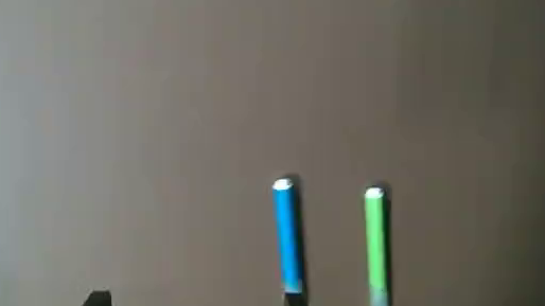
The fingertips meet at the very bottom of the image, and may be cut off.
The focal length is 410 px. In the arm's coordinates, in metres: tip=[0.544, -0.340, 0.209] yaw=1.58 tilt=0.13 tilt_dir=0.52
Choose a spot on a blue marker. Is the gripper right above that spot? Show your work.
Blue marker: at (283, 186)
Where the gripper would land: (198, 171)
Offset right in the picture ≈ 0.074 m
Offset up in the picture ≈ -0.016 m
Picture right, in the arm's axes = (cos(yaw), sin(yaw)) = (cos(1.58), sin(1.58)) = (-0.009, 1.000)
Picture up, in the arm's axes = (-sin(yaw), cos(yaw)) = (-1.000, -0.009)
Move = offset right × picture right + offset up × picture up = 0.074 × (-0.009, 1.000) + (-0.016) × (-1.000, -0.009) = (0.015, 0.074) m
Goal = tip + move = (0.544, -0.340) + (0.015, 0.074) = (0.559, -0.266) m
Length of the move = √(0.015² + 0.074²) = 0.076 m
Lined up (within 0.02 m)? 0.076 ≥ 0.02, so no
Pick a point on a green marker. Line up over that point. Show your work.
Green marker: at (375, 215)
Where the gripper would land: (198, 171)
Offset right in the picture ≈ 0.158 m
Offset up in the picture ≈ -0.043 m
Picture right, in the arm's axes = (cos(yaw), sin(yaw)) = (cos(1.58), sin(1.58)) = (-0.009, 1.000)
Picture up, in the arm's axes = (-sin(yaw), cos(yaw)) = (-1.000, -0.009)
Move = offset right × picture right + offset up × picture up = 0.158 × (-0.009, 1.000) + (-0.043) × (-1.000, -0.009) = (0.042, 0.158) m
Goal = tip + move = (0.544, -0.340) + (0.042, 0.158) = (0.586, -0.182) m
Length of the move = √(0.042² + 0.158²) = 0.163 m
Lined up before moving (within 0.02 m)? 0.163 ≥ 0.02, so no
